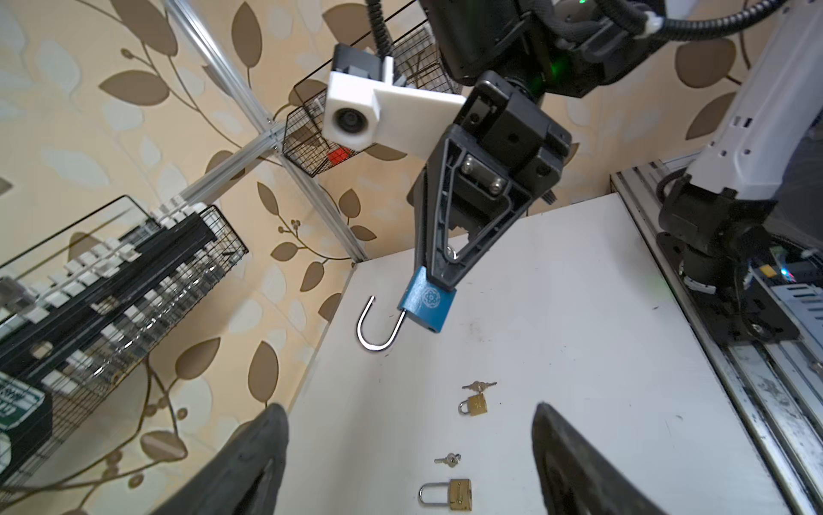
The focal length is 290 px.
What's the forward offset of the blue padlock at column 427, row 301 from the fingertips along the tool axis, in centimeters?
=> approximately 5.7 cm
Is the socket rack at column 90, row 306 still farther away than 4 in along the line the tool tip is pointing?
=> yes
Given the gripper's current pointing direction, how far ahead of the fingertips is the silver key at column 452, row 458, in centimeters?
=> approximately 18.0 cm
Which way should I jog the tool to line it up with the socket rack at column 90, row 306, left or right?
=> left
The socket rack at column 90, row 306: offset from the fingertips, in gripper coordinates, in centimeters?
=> left 34.3 cm; down 9.5 cm; forward 19.7 cm
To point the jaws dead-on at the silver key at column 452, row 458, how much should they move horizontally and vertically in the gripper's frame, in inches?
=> right 2.5 in; down 12.9 in
